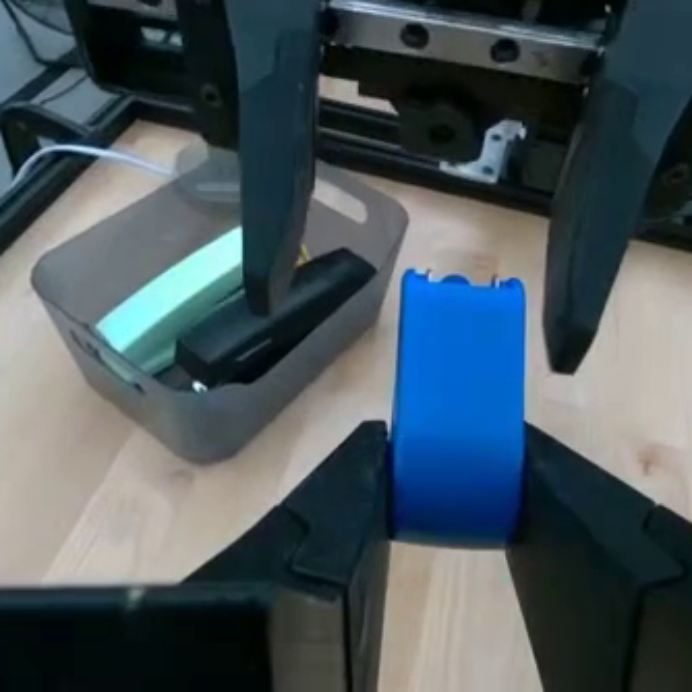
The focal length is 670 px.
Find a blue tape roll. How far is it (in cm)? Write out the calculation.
Pixel: (458, 409)
Opposite edges: (457, 276), (457, 545)
Span in the image = 545 − 276 = 269 px
Physical span ≈ 3.7 cm
Depth = focal length × physical span ÷ span in the image = 670 × 3.7 ÷ 269 = 9.2 cm
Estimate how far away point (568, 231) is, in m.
0.11
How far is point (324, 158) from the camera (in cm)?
59.4
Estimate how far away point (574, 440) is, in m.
0.42
